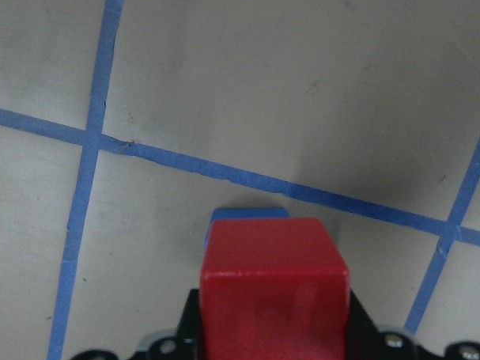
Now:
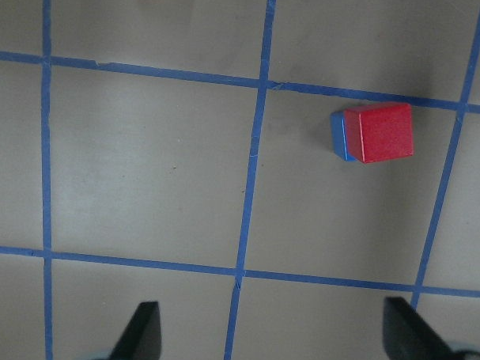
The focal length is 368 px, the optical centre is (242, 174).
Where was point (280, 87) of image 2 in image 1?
[123, 150]
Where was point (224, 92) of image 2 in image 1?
[20, 144]
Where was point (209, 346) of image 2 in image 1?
out of view
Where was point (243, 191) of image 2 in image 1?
[49, 316]
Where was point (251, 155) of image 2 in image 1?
[66, 259]
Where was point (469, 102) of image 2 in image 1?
[463, 225]
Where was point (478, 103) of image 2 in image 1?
[477, 227]
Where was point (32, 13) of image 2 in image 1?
out of view
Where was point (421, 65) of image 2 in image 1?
[387, 149]
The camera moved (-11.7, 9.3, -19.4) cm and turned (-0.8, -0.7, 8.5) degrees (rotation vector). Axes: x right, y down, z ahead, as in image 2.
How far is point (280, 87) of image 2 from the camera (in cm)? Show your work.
Match in image 1: (123, 150)
Lens distortion: small
With the camera's turn undone = (123, 150) rotated by (0.8, 0.7, -8.5) degrees = (125, 162)
Disparity in x = 125 - 280 = -155 px
Pixels from centre = 125 - 242 = -117 px
Depth = (focal length * move right - pixels from centre * move ahead) / disparity = (368 * (-11.7) - (-117) * (-19.4)) / (-155) = (-4305.6 - 2269.8) / (-155) = -6575.4 / (-155) = 42.4 cm
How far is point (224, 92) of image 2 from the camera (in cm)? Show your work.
Match in image 1: (20, 144)
Lens distortion: small
With the camera's turn undone = (20, 144) rotated by (0.8, 0.7, -8.5) degrees = (24, 172)
Disparity in x = 24 - 224 = -200 px
Pixels from centre = 24 - 242 = -218 px
Depth = (focal length * move right - pixels from centre * move ahead) / disparity = (368 * (-11.7) - (-218) * (-19.4)) / (-200) = (-4305.6 - 4229.2) / (-200) = -8534.8 / (-200) = 42.7 cm
